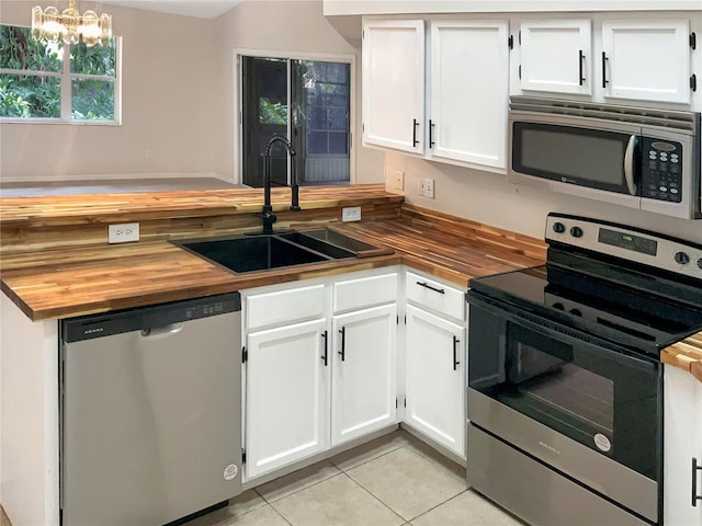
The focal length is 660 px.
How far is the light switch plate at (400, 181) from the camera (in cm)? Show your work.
Edge pixels: (400, 171), (400, 192)
Physical size ≈ 10.8 cm
Apparent size = 192 - 171 = 21 px
Distance from the camera = focal length × physical size / apparent size = 660 × 10.8 / 21 = 339.4 cm
